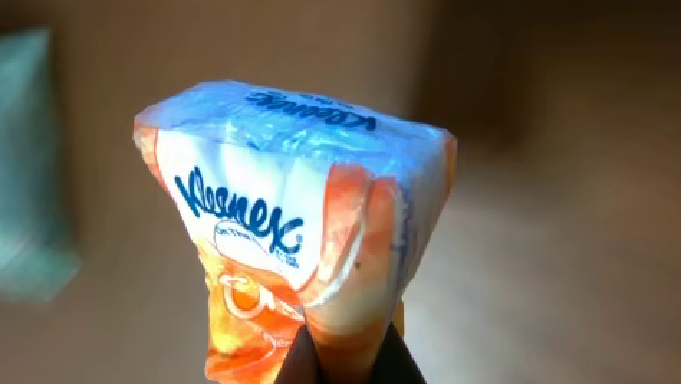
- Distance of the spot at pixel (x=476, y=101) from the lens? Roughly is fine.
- 6 in.
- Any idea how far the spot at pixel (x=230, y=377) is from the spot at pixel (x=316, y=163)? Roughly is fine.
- 3 in.
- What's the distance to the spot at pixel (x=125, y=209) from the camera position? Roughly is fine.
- 9 in.
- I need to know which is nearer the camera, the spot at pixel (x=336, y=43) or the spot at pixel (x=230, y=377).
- The spot at pixel (x=230, y=377).
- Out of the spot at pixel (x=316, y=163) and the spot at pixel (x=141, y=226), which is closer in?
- The spot at pixel (x=316, y=163).
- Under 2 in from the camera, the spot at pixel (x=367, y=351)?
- No.
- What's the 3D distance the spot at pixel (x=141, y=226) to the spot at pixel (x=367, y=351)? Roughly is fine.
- 7 in.
